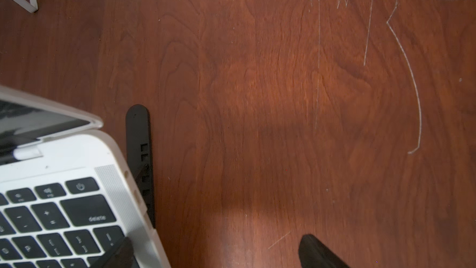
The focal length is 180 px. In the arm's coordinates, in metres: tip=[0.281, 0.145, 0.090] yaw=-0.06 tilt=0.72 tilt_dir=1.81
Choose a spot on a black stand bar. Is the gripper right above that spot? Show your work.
Black stand bar: at (139, 141)
Where the gripper would land: (240, 219)
Offset right in the image ≈ -0.117 m
Offset up in the image ≈ 0.075 m
Image right, in the arm's axes = (cos(yaw), sin(yaw)) = (cos(-0.06), sin(-0.06)) = (0.998, -0.060)
Image up, in the arm's axes = (-sin(yaw), cos(yaw)) = (0.060, 0.998)
Move = offset right × image right + offset up × image up = -0.117 × (0.998, -0.060) + 0.075 × (0.060, 0.998) = (-0.112, 0.082) m
Goal = tip + move = (0.281, 0.145) + (-0.112, 0.082) = (0.169, 0.227) m
Distance to move = √((-0.112)² + 0.082²) = 0.139 m
Lined up (within 0.02 m)? 0.139 ≥ 0.02, so no
